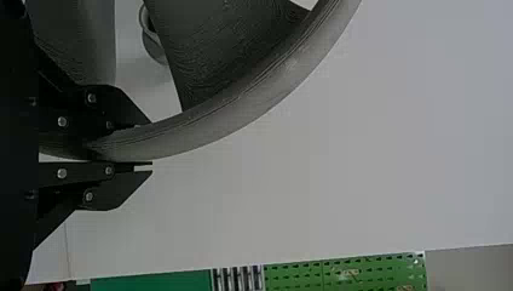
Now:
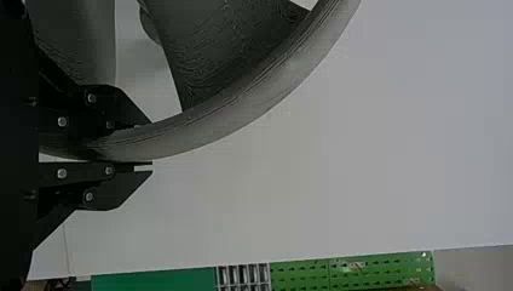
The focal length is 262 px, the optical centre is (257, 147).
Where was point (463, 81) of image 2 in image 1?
[437, 96]
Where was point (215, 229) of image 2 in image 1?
[210, 233]
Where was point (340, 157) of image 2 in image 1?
[326, 165]
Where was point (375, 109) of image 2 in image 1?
[358, 121]
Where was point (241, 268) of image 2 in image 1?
[236, 275]
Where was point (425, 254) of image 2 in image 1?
[417, 261]
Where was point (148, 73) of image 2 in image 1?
[148, 87]
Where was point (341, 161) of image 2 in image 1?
[327, 169]
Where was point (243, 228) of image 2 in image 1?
[237, 232]
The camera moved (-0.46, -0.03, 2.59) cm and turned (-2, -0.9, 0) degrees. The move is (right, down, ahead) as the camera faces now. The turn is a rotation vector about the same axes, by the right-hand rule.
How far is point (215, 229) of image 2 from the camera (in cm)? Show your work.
In image 1: (210, 233)
Lens distortion: small
Corrected for the turn = (210, 233) rotated by (2, 0.9, 0) degrees = (215, 223)
Shift in y = 223 - 229 = -6 px, too small to triangulate
Depth ~ 33.9 cm
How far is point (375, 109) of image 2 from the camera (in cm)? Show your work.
In image 1: (358, 121)
Lens distortion: small
Corrected for the turn = (358, 121) rotated by (2, 0.9, 0) degrees = (363, 112)
Shift in x = 363 - 375 = -12 px
Pixels from centre = 363 - 257 = 106 px
Depth = (focal length * move right - pixels from centre * move ahead) / shift = (262 * (-0.46) - 106 * 2.59) / (-12) = (-120.52 - 274.54) / (-12) = -395.06 / (-12) = 32.9 cm
